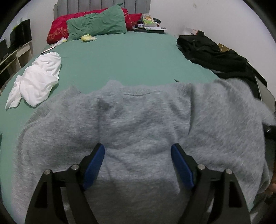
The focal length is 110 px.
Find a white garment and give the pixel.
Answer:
(38, 79)

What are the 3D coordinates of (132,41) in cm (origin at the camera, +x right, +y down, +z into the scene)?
(-3.4, -47.1, 52.4)

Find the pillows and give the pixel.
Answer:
(96, 26)

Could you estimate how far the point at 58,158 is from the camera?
92 millimetres

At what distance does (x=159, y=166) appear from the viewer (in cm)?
9.6

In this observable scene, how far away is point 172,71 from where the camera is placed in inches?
11.58

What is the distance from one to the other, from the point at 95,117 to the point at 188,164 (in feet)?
0.368

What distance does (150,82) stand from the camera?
0.243 m

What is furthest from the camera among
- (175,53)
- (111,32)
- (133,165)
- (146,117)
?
(111,32)

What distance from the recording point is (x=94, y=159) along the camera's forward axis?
83mm

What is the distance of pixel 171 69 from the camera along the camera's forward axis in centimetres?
30.4

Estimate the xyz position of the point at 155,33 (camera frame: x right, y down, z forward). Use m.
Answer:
(0.199, -0.933, 0.883)

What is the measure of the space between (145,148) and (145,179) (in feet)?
0.110

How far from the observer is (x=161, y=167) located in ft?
0.313

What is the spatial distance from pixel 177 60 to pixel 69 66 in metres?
0.418

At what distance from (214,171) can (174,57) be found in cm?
46.0

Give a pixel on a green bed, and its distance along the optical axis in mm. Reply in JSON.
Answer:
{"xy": [131, 57], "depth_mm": 339}

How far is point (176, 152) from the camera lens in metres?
0.096

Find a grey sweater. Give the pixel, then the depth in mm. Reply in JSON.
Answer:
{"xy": [138, 124], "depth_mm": 123}

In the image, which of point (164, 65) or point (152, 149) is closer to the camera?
point (152, 149)

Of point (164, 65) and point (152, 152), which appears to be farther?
point (164, 65)
